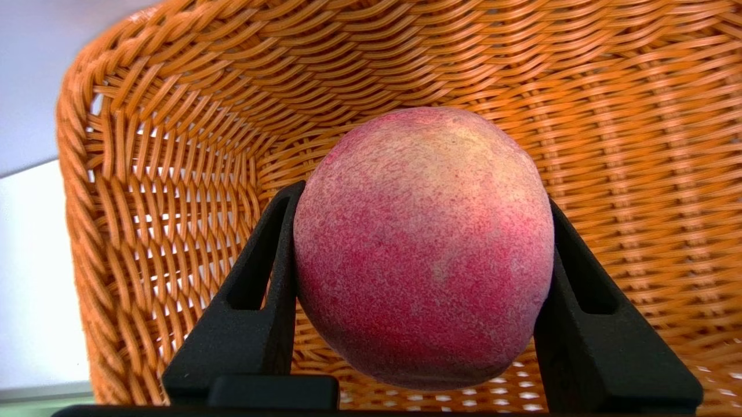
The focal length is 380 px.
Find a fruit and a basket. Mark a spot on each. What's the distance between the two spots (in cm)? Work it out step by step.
Fruit: at (424, 227), depth ≈ 8.0 cm
Basket: at (217, 91), depth ≈ 17.1 cm
Gap across the image ≈ 10.1 cm
Depth gap = 17.1 - 8.0 = 9.1 cm
Total distance = √(gap across the image² + depth gap²) = √(10.1² + 9.1²) = 13.6 cm
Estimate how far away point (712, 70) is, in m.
0.151
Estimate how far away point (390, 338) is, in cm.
8.3
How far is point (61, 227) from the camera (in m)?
0.280
